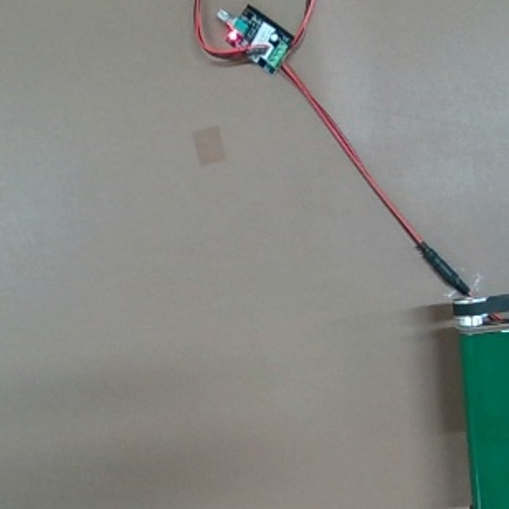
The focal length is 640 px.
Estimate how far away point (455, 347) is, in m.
0.57
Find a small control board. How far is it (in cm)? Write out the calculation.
Pixel: (253, 28)
Endpoints: (222, 10), (284, 57)
Apparent size = √((284 - 222)² + (57 - 10)²) = 78 px
True size ≈ 6.5 cm
Depth = focal length · true size / apparent size = 640 · 6.5 / 78 = 53.3 cm
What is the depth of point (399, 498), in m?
0.59
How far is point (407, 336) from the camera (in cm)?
56.8
